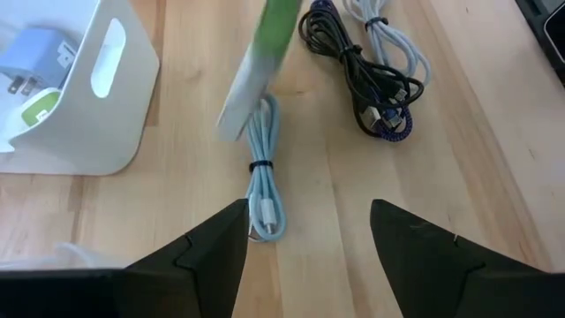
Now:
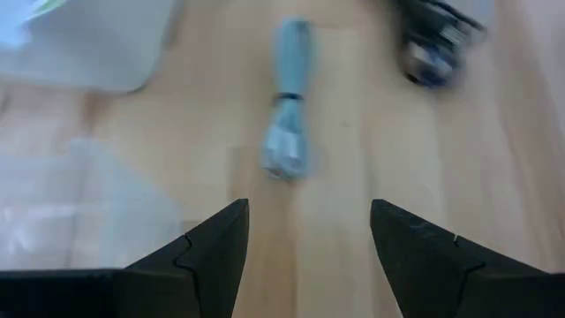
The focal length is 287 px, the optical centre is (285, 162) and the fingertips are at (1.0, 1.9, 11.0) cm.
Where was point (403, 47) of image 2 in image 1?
[357, 108]
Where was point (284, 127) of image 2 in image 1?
[258, 194]
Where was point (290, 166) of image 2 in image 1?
[267, 231]
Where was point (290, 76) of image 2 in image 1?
[259, 145]
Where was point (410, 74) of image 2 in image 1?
[369, 130]
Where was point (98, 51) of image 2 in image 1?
[82, 144]
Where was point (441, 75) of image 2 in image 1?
[397, 129]
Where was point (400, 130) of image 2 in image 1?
[366, 182]
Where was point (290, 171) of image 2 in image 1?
[268, 236]
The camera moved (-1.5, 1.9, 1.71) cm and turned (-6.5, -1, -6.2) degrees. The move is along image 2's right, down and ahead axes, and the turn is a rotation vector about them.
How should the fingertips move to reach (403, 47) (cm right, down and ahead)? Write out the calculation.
Match in image 1: (357, 108)
Lens distortion: small
Without the rotation = (357, 108) rotated by (6.5, 1, 6.2) degrees = (372, 82)
Parallax in y = 82 − 47 = 35 px
Pixels from centre = 82 − 162 = -80 px
Depth = (focal length × move down − pixels from centre × move ahead) ÷ parallax = (287 × 1.9 − (-80) × 1.71) ÷ 35 = (545.3 − (-136.8)) ÷ 35 = 682.1 ÷ 35 = 19.5 cm
Right of the camera = (x − centre x) × depth ÷ focal length = (403 − 285) × 19.5 ÷ 287 = 8.0 cm
Down from the camera = (y − centre y) × depth ÷ focal length = (47 − 162) × 19.5 ÷ 287 = -7.8 cm
From the fingertips = (right, down, depth) − fingertips = (8.0, -7.8, 19.5) − (1.0, 1.9, 11.0) = (7.0, -9.7, 8.5) cm
Between the fingers? no
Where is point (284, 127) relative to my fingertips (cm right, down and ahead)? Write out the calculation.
Match in image 1: (258, 194)
Lens distortion: small
Without the rotation = (258, 194) rotated by (6.5, 1, 6.2) degrees = (262, 159)
Parallax in y = 159 − 127 = 32 px
Pixels from centre = 159 − 162 = -3 px
Depth = (focal length × move down − pixels from centre × move ahead) ÷ parallax = (287 × 1.9 − (-3) × 1.71) ÷ 32 = (545.3 − (-5.13)) ÷ 32 = 550.43 ÷ 32 = 17.2 cm
Right of the camera = (x − centre x) × depth ÷ focal length = (284 − 285) × 17.2 ÷ 287 = -0.1 cm
Down from the camera = (y − centre y) × depth ÷ focal length = (127 − 162) × 17.2 ÷ 287 = -2.1 cm
From the fingertips = (right, down, depth) − fingertips = (-0.1, -2.1, 17.2) − (1.0, 1.9, 11.0) = (-1.1, -4.0, 6.2) cm
Between the fingers? no
